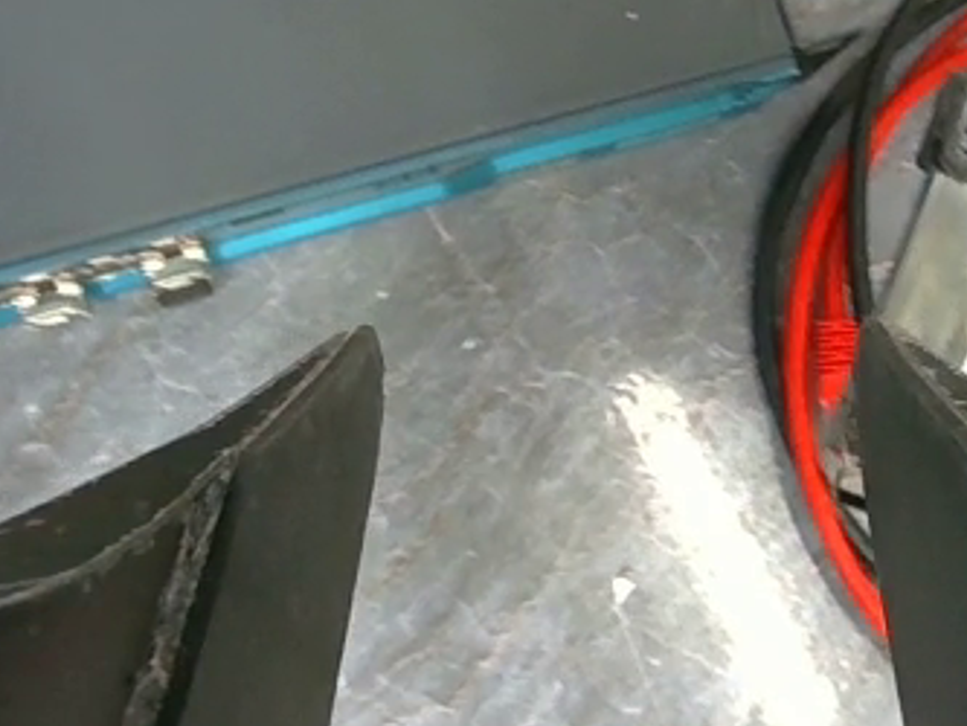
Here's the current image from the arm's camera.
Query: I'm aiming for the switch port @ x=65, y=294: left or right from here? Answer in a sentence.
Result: For the switch port @ x=65, y=294, it's left.
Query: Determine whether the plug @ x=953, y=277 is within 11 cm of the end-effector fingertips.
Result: Yep
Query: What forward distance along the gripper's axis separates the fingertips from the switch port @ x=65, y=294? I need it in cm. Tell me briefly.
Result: 7.1 cm from the fingertips.
